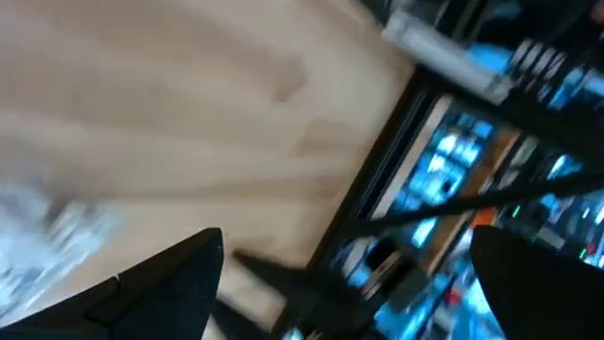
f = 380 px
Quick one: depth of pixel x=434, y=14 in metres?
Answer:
0.406 metres, roughly.
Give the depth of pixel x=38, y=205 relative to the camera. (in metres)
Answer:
The camera is 0.191 metres from pixel x=38, y=205.
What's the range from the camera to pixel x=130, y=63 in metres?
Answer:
Around 0.203 metres.
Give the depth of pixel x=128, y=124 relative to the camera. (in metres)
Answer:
About 0.220 metres from the camera.
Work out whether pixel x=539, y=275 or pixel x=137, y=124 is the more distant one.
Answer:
Pixel x=137, y=124, by depth.
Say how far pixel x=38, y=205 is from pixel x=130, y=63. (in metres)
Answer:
I get 0.084 metres.
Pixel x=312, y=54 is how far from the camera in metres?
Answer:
I'd say 0.302 metres.
